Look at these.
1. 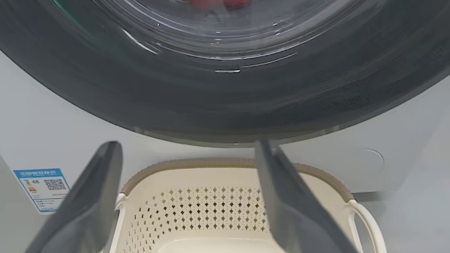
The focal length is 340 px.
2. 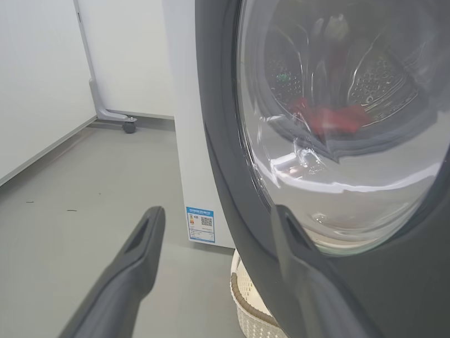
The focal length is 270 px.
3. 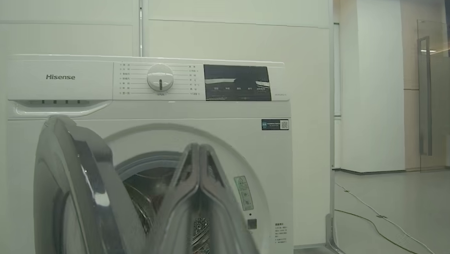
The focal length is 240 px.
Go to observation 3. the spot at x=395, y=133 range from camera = 122 inches
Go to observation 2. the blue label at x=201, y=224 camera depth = 24 inches
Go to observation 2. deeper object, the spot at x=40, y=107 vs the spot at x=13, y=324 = the spot at x=40, y=107
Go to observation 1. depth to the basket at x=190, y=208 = 19 inches
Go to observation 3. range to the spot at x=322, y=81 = 46 inches
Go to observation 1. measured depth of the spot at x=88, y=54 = 11 inches
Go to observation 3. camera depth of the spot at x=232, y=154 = 20 inches
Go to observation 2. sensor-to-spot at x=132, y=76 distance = 39 inches
